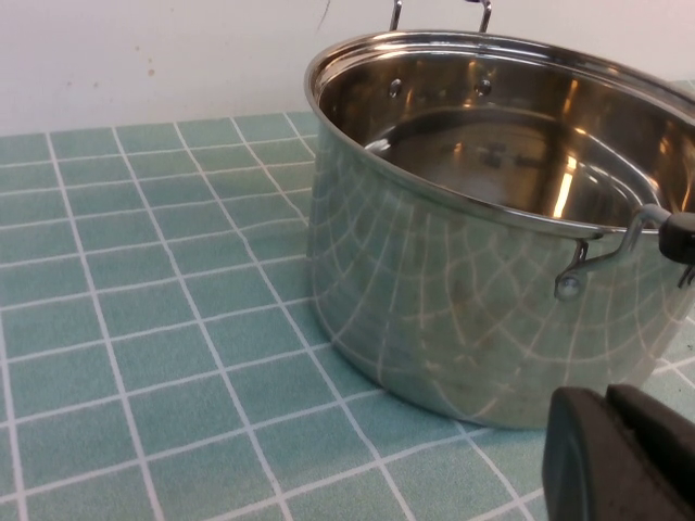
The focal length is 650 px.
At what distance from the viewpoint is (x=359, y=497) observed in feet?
0.947

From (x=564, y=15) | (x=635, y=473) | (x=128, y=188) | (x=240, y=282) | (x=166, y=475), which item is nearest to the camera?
(x=635, y=473)

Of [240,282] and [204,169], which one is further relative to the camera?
[204,169]

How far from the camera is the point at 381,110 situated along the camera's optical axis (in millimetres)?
407

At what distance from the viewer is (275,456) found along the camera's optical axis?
0.299 metres

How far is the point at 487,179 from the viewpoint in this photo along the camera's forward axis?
1.454ft

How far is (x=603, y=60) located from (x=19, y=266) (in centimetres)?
37.0

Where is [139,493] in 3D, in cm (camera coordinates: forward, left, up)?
(27.6, 8.5, -9.4)

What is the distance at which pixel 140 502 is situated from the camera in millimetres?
273

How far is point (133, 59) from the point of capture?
50.2 cm

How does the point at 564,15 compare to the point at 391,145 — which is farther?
the point at 564,15

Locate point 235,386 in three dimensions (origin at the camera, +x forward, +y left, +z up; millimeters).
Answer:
(328, 54, -59)

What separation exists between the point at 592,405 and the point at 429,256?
180 mm

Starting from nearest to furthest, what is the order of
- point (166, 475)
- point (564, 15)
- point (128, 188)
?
point (166, 475), point (128, 188), point (564, 15)

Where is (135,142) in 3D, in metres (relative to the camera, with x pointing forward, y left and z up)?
(0.511, 0.161, 0.098)

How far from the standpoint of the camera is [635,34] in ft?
2.392

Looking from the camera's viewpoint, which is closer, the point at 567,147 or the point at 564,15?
the point at 567,147

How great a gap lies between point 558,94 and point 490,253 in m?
0.202

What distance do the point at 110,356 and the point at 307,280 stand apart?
4.94 inches

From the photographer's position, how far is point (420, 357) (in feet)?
1.021

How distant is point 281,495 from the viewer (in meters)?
0.284

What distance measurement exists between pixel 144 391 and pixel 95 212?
16.3cm

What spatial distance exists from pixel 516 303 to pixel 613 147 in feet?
0.599
